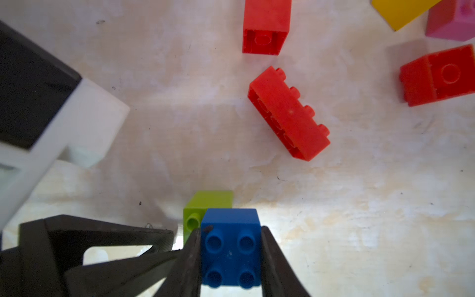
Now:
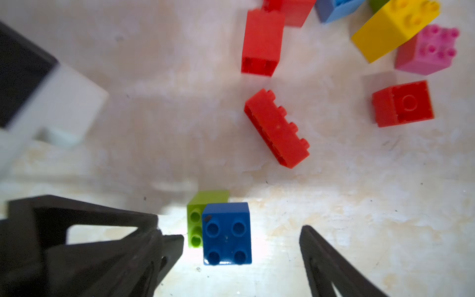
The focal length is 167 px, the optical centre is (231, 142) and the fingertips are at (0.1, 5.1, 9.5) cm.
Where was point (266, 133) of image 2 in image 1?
[276, 120]
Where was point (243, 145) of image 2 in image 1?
[249, 136]
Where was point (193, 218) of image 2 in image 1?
[190, 225]
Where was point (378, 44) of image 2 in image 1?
[406, 6]
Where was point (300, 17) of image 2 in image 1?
out of view
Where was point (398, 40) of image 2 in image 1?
out of view
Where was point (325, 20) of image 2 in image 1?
out of view
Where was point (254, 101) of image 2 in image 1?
[260, 82]
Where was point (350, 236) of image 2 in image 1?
[377, 236]
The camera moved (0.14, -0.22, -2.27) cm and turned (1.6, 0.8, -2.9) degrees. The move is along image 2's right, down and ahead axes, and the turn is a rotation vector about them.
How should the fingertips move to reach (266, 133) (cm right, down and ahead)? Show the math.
In image 1: (276, 120)
Lens distortion: small
Corrected for the turn = (276, 120) rotated by (-1.6, -0.8, 2.9) degrees = (274, 127)
Parallax in x = 274 - 266 = 8 px, too small to triangulate
Depth ≈ 13.7 cm
Right of the camera = (x - centre x) × depth / focal length = (266 - 231) × 13.7 / 167 = 2.9 cm
Down from the camera = (y - centre y) × depth / focal length = (133 - 142) × 13.7 / 167 = -0.7 cm
From the fingertips = (right, down, depth) - fingertips = (2.9, -0.7, 13.7) - (0.1, 5.1, 9.5) = (2.8, -5.8, 4.2) cm
If I closed now, would that point be between the fingertips? no
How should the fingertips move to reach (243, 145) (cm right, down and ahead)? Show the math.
In image 1: (249, 136)
Lens distortion: small
Corrected for the turn = (249, 136) rotated by (-1.6, -0.8, 2.9) degrees = (247, 142)
Parallax in x = 247 - 243 = 4 px, too small to triangulate
Depth ≈ 16.8 cm
Right of the camera = (x - centre x) × depth / focal length = (243 - 231) × 16.8 / 167 = 1.2 cm
Down from the camera = (y - centre y) × depth / focal length = (145 - 142) × 16.8 / 167 = 0.3 cm
From the fingertips = (right, down, depth) - fingertips = (1.2, 0.3, 16.8) - (0.1, 5.1, 9.5) = (1.1, -4.8, 7.3) cm
If I closed now, would that point be between the fingertips? no
